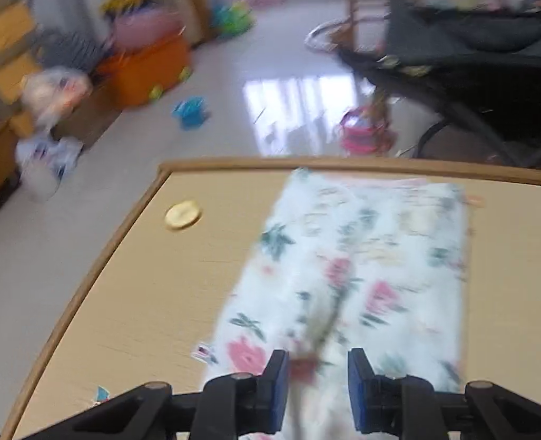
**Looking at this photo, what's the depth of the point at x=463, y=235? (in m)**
0.277

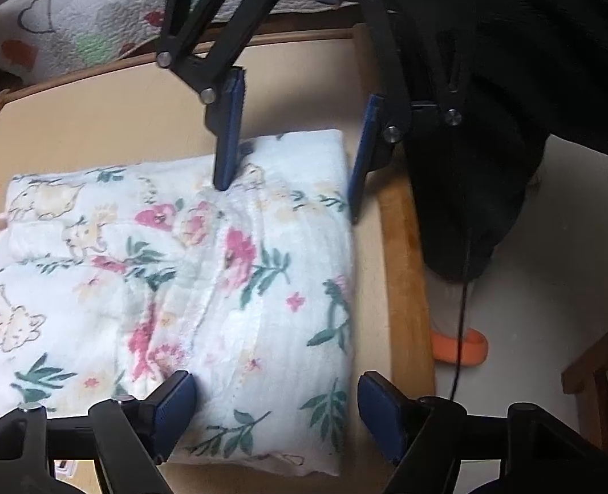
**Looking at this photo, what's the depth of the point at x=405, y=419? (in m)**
0.107

